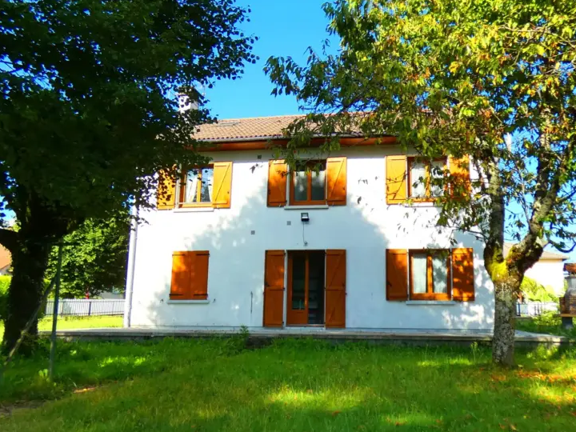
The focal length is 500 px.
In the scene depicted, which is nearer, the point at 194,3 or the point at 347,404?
the point at 347,404

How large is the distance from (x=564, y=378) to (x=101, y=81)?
773 cm

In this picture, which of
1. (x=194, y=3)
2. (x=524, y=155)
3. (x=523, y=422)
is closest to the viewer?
(x=523, y=422)

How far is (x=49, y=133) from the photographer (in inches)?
254

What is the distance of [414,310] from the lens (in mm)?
12590

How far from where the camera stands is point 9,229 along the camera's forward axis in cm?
918

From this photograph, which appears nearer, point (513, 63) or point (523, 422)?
point (523, 422)

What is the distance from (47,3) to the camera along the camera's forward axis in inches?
233

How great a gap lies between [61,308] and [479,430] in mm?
21602

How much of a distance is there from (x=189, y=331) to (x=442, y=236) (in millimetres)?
6786

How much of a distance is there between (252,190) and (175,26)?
6764 mm

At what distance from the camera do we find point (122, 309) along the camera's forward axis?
26916 millimetres

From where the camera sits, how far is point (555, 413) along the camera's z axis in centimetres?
500

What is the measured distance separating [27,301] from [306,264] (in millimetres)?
7038

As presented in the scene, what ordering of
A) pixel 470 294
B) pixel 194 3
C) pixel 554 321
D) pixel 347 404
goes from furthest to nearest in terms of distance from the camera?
1. pixel 554 321
2. pixel 470 294
3. pixel 194 3
4. pixel 347 404

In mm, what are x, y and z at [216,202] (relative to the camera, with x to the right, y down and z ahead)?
(-1987, -378, 14317)

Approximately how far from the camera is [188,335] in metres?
12.4

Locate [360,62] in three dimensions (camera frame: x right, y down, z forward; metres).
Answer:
(0.98, -2.06, 6.58)

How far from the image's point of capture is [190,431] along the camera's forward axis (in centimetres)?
488

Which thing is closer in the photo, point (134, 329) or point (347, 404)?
point (347, 404)

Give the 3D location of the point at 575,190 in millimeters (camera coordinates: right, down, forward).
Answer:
(4312, -376, 7090)

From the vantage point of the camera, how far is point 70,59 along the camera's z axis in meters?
6.83

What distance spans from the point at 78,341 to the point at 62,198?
696 cm
